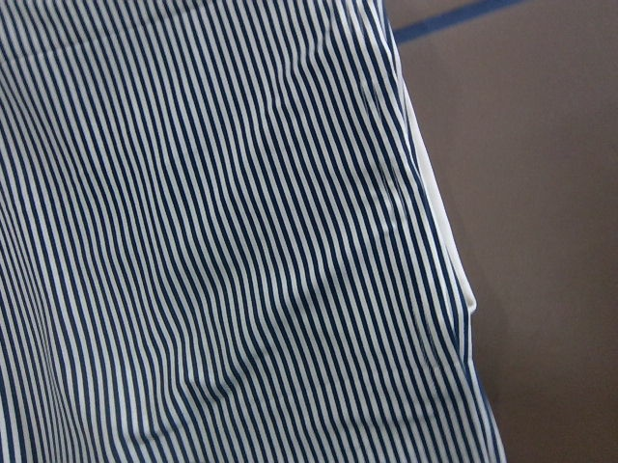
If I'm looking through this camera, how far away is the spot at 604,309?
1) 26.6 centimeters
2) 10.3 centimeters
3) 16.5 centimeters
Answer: 1) 26.6 centimeters
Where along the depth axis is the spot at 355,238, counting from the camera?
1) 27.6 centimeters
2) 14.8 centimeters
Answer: 1) 27.6 centimeters
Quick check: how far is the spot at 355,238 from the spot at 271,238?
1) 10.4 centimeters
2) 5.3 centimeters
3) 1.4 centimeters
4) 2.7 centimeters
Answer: 2) 5.3 centimeters
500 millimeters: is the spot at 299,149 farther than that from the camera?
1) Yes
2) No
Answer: 2) No
